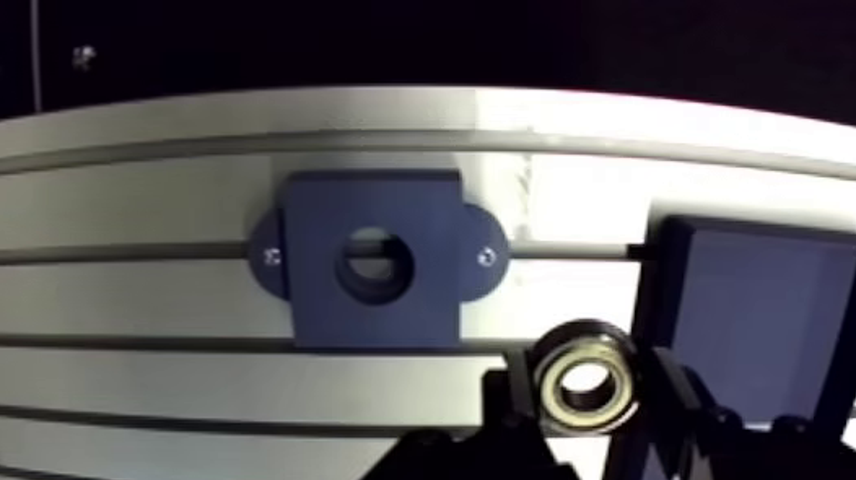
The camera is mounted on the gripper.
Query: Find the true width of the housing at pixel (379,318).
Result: The housing at pixel (379,318) is roughly 7.8 cm across.
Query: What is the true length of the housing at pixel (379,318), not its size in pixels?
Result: The true length of the housing at pixel (379,318), not its pixel size, is 11.8 cm.
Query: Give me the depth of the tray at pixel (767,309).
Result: From where the picture was taken, the tray at pixel (767,309) is about 30.3 cm away.
